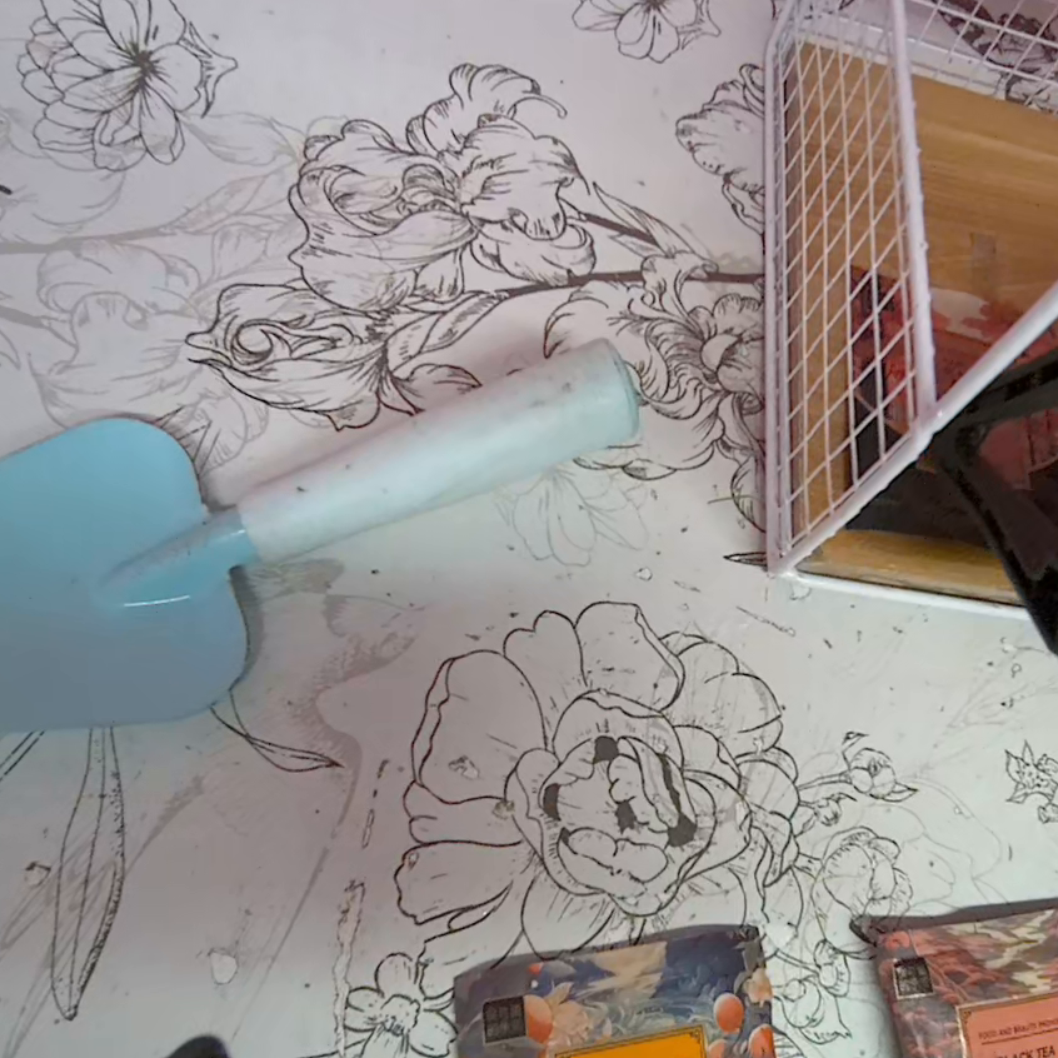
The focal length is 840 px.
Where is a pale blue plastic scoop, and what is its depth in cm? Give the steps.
Pixel: (31, 600)
Opposite edges: (171, 437), (212, 702)
Apparent span = √((212 - 171)² + (702 - 437)²) = 268 px
Real span ≈ 6.4 cm
Distance = focal length · real span / apparent span = 840 · 6.4 / 268 = 20.1 cm
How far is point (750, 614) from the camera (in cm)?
24.4
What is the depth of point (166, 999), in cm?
18.3
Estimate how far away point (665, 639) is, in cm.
23.5
